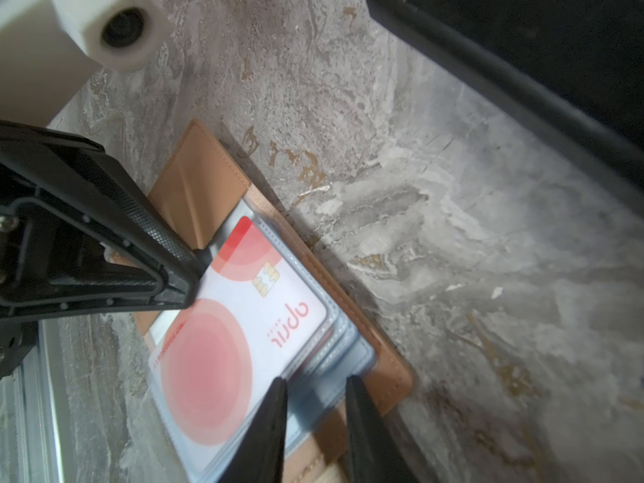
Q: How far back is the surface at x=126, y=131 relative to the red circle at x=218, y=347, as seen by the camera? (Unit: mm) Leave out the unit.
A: 90
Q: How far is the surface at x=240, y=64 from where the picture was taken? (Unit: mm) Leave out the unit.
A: 153
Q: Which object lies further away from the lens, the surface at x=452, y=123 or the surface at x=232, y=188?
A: surface at x=232, y=188
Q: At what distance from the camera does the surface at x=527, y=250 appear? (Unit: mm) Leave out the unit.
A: 83
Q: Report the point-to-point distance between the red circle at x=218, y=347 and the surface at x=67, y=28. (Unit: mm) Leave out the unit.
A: 124
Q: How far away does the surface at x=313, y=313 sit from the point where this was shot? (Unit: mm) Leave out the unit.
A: 95
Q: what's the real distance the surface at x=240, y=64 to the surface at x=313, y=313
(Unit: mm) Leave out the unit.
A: 140
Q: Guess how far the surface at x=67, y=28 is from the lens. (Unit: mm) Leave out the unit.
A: 95
